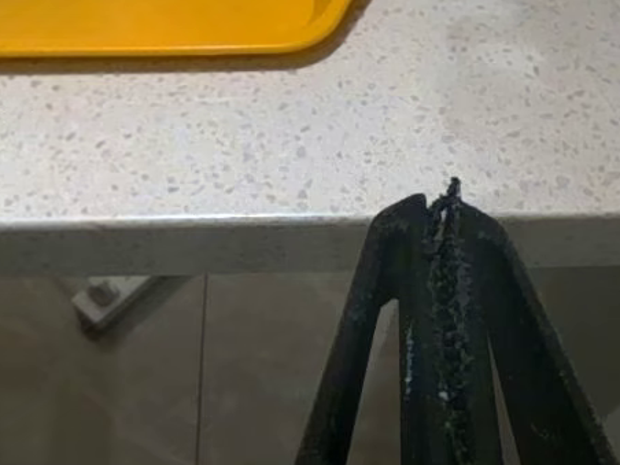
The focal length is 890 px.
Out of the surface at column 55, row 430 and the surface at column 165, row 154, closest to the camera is the surface at column 165, row 154.
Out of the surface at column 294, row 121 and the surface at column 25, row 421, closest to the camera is the surface at column 294, row 121.
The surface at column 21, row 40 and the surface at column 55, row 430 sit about 90.8 cm from each other.
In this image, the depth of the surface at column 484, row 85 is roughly 33.4 cm.
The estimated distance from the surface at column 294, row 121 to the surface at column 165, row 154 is 4.8 cm.
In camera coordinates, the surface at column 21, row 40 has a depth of 34.0 cm.
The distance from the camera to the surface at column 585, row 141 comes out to 31.9 cm.
